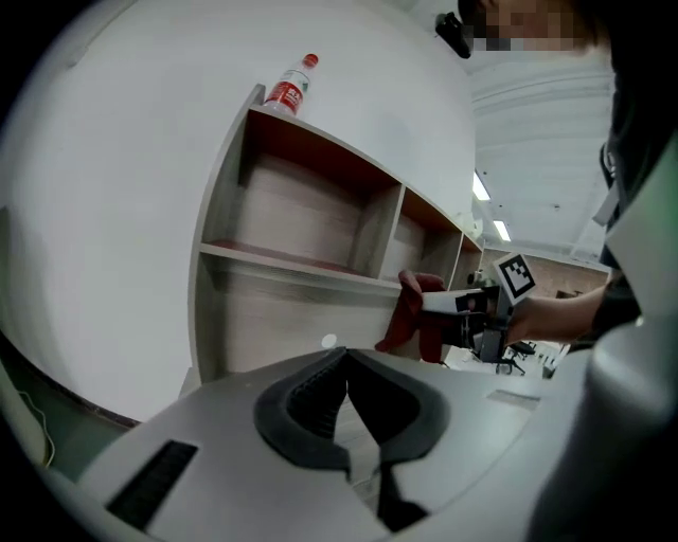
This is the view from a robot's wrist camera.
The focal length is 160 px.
Find the distance between pixel (318,290) and the camera.
[1] 40.8 cm
[2] 81.8 cm
[3] 163.9 cm
1
Which sits closer to the camera, pixel (306,232) or pixel (435,272), in this frame?
[1] pixel (435,272)
[2] pixel (306,232)
2
Find the depth of pixel (447,379).
[1] 5.7 cm
[2] 8.2 cm
[3] 11.8 cm
1
How far does the camera sit from pixel (250,190)?
[1] 29.1 cm
[2] 119.1 cm
[3] 14.4 cm
[4] 58.9 cm
1
Depth to pixel (311,271), please.
[1] 25.1 cm
[2] 17.2 cm
[3] 36.6 cm
1
Report the depth value at pixel (220,325).
[1] 31.4 cm
[2] 68.0 cm
[3] 100.0 cm
[4] 46.2 cm
1
